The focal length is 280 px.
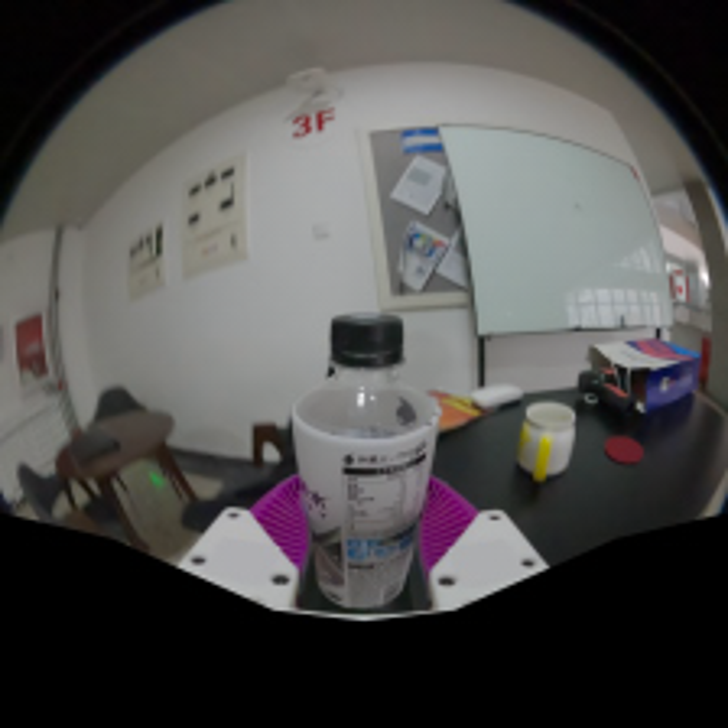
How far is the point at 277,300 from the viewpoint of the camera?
57.57 inches

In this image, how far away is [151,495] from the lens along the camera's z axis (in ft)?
4.690

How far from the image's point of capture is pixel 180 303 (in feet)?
5.204

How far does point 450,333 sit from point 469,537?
1.339 meters

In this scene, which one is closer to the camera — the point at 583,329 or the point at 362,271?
the point at 583,329

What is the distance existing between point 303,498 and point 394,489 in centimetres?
4.2

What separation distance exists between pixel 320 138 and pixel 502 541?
176.1cm

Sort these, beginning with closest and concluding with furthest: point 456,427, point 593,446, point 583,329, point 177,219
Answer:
point 593,446, point 456,427, point 583,329, point 177,219

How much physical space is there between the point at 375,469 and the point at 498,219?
1.034m

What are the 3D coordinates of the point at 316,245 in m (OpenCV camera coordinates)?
(-0.244, -0.604, 1.360)

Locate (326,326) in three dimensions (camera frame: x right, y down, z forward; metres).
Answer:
(-0.195, -0.188, 1.450)

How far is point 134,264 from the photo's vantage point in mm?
1600

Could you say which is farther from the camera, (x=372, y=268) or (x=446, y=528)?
(x=372, y=268)

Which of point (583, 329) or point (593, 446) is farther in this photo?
point (583, 329)

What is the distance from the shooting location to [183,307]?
1.585m

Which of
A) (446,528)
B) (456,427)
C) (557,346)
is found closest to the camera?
(446,528)

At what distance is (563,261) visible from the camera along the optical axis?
80.1cm

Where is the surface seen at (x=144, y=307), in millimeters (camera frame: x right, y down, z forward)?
(-1697, -431, 1663)

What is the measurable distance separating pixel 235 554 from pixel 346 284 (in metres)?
1.392

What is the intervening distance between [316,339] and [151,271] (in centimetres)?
145.9

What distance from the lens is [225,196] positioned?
1351 mm

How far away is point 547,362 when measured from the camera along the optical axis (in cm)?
127.3

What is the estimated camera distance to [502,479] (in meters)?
0.350
